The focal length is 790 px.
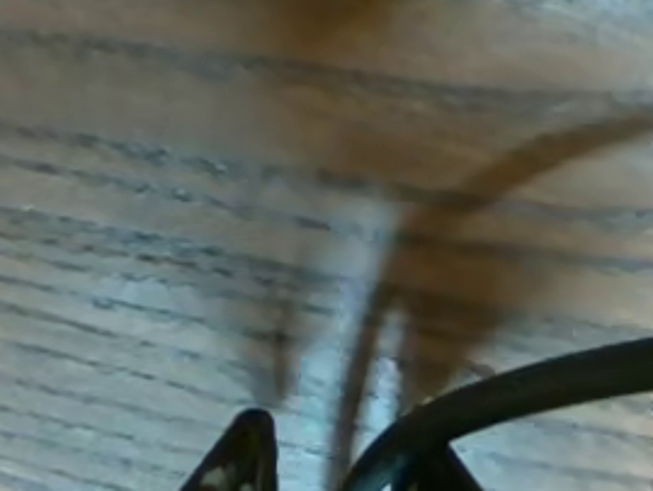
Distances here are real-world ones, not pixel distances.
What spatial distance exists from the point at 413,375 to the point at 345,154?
3.1cm

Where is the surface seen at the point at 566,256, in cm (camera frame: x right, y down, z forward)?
(2.8, 0.1, 9.1)

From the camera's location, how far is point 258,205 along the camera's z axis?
0.092 m

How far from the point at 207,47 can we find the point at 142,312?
0.036m

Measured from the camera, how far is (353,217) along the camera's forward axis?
0.091m

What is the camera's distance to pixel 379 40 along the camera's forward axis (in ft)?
0.264

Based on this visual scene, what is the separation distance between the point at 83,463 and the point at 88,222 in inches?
1.53

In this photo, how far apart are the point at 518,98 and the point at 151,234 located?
0.149 feet

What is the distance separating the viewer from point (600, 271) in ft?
0.300

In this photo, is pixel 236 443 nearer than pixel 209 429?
Yes

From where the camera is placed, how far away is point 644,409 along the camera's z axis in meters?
0.100

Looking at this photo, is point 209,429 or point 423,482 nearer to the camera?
point 423,482

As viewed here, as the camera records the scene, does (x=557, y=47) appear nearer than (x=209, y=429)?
Yes

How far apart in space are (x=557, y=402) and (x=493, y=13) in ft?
0.160

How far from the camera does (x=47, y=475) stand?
0.117 metres

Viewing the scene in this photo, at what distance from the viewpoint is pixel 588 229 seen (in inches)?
3.50

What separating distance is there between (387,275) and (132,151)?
3.3cm

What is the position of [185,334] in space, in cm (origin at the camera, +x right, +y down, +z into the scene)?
(-1.8, 1.1, 10.2)

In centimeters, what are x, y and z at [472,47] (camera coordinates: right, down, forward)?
(1.5, -2.1, 8.0)

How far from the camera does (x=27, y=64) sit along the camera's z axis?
86mm

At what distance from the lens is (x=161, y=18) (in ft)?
0.269
